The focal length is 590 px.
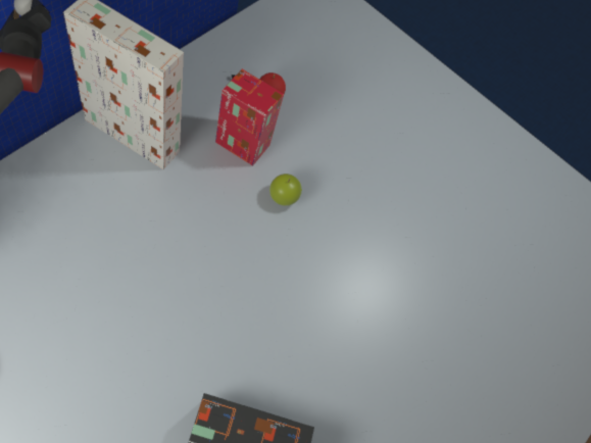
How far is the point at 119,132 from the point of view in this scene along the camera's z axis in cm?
114.8

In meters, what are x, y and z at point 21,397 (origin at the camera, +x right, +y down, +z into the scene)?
(-0.447, 0.287, 0.919)

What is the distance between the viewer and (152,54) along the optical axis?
93.8cm

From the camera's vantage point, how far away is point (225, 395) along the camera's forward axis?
0.988 m

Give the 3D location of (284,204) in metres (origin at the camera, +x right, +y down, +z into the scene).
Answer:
(-0.023, -0.033, 1.159)

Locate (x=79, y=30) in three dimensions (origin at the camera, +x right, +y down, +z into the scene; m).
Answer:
(-0.356, -0.315, 0.960)

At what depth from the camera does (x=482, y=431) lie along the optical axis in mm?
1052

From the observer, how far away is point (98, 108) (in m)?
1.123

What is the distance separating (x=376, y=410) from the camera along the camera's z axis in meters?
1.030

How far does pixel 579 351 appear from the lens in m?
1.167

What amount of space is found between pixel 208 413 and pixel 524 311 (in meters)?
0.665

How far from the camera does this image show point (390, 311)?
3.692 ft

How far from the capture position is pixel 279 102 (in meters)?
1.109
